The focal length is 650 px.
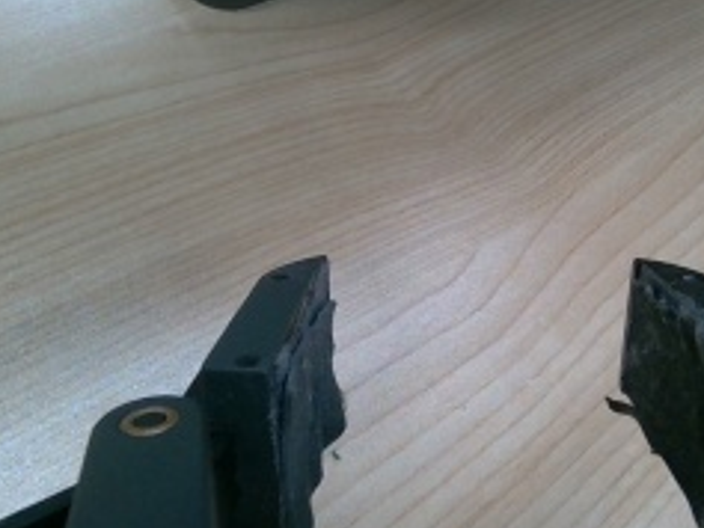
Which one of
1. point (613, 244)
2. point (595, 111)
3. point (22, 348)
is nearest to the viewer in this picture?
point (22, 348)

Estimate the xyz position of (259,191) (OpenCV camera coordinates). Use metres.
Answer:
(-0.022, -0.018, 0.166)

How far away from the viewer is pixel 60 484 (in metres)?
0.128

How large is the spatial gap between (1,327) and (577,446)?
13.1 centimetres

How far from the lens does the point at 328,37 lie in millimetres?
193

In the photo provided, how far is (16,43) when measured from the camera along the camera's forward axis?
171 millimetres

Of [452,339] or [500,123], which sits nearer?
[452,339]

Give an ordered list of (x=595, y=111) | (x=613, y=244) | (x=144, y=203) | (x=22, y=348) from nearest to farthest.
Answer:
(x=22, y=348), (x=144, y=203), (x=613, y=244), (x=595, y=111)

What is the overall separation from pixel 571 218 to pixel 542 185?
0.013 meters

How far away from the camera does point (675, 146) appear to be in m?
0.206

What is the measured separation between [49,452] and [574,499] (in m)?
0.114

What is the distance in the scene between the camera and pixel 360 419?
14.4 centimetres

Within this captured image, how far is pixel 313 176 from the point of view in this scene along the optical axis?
171 millimetres

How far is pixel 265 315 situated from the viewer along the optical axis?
0.088 metres

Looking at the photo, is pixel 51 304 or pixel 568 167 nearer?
pixel 51 304

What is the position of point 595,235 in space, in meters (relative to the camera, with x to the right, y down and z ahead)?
(0.071, -0.008, 0.182)

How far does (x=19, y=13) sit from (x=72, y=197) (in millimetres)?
56

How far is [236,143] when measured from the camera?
0.171 meters

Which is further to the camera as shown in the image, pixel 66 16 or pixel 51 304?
pixel 66 16

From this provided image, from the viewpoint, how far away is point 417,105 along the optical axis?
0.189 m

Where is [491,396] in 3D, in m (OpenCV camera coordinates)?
(0.034, 0.032, 0.153)

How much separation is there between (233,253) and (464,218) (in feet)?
0.205

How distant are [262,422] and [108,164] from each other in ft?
0.350
